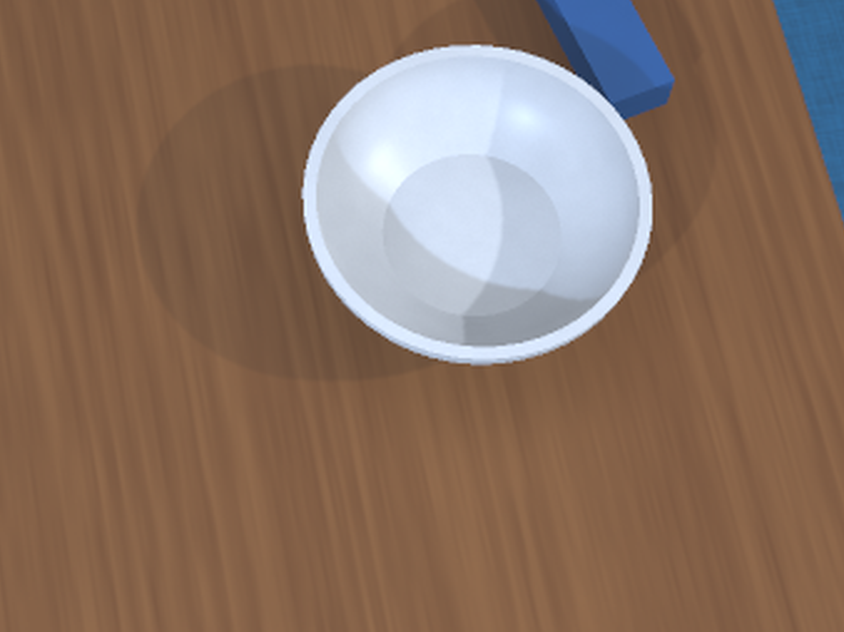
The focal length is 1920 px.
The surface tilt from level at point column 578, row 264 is 35 degrees.
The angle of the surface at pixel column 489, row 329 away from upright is 54 degrees.
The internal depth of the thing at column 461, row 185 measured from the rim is 1.3 inches.
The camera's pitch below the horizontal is 67 degrees.
